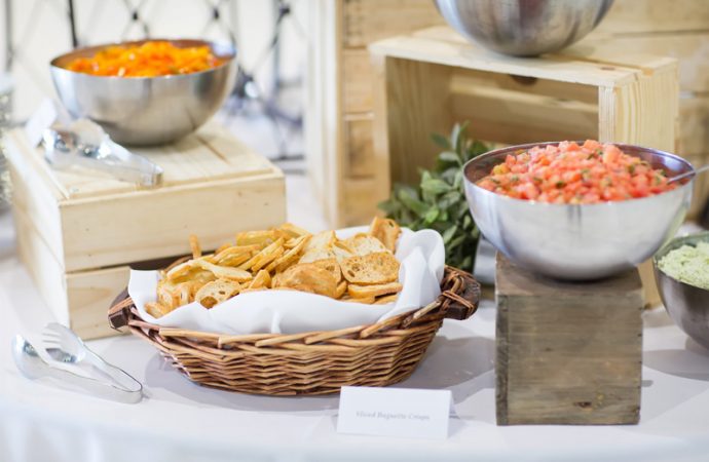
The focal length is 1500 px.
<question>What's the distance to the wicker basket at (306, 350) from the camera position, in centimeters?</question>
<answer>167.6cm.</answer>
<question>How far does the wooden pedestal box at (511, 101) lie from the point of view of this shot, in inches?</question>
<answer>Maybe 90.3in.</answer>
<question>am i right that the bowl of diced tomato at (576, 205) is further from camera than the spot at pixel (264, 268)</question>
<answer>no</answer>
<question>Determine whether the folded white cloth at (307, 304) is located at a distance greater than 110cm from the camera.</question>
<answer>yes</answer>
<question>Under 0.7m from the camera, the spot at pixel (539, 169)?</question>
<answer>no</answer>
